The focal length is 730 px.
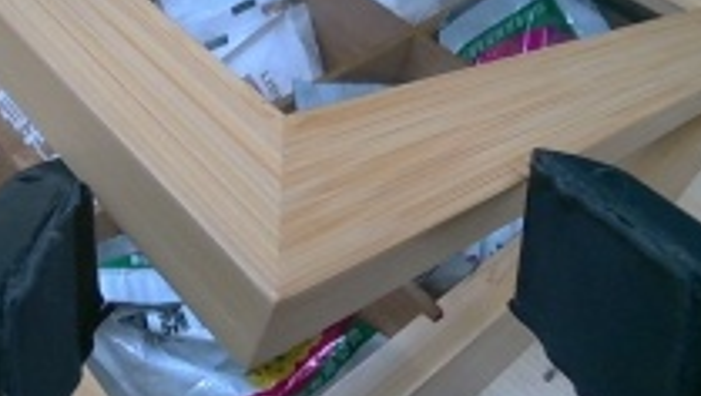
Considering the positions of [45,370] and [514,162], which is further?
[514,162]

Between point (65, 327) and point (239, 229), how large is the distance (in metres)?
0.02

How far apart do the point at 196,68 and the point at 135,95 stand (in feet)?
0.05

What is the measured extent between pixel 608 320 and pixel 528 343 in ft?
0.57

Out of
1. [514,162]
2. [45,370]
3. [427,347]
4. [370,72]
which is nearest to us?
[45,370]

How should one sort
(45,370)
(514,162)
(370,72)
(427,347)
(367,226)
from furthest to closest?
(370,72) → (427,347) → (514,162) → (367,226) → (45,370)

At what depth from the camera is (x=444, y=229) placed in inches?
3.92

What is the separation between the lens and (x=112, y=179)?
0.296ft

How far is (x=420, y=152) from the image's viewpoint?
10.8 cm

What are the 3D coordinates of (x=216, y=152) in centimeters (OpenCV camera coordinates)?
(-1.7, -0.6, 9.1)

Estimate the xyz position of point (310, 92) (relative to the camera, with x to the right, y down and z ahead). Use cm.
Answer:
(-1.1, -2.8, 19.5)

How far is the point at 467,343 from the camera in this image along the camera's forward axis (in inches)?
6.62

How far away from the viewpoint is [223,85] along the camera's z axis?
4.09 inches

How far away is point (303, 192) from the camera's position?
0.09 meters

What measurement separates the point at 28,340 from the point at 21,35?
4.7 cm

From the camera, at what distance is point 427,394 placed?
0.561 feet

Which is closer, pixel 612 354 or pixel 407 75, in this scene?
pixel 612 354

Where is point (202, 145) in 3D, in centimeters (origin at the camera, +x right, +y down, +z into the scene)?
(-1.9, -0.7, 9.1)

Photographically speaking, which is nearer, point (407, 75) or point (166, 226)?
point (166, 226)

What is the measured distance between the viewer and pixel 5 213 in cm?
7.6

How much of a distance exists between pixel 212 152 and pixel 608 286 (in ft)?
0.16

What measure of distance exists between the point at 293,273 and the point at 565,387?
19.0 cm

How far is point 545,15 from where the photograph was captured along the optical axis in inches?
10.30
